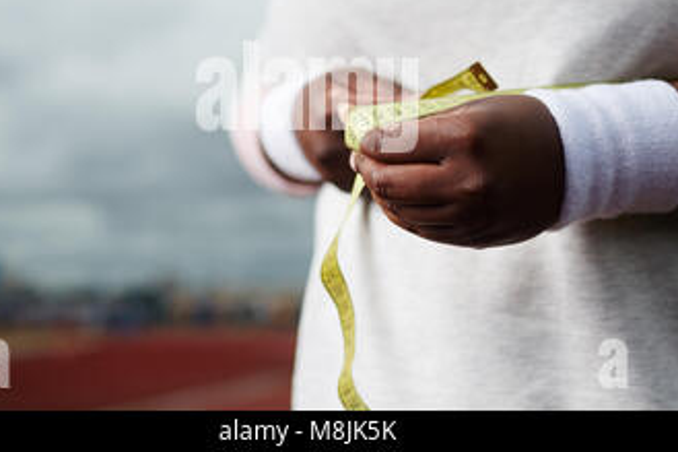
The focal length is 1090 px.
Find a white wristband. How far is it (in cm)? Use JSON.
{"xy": [623, 147], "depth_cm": 55.5}
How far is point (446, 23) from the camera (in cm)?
68.5
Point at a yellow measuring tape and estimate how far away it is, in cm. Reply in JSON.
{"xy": [353, 141], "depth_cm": 59.4}
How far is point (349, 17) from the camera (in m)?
0.738
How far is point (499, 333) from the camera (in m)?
0.630
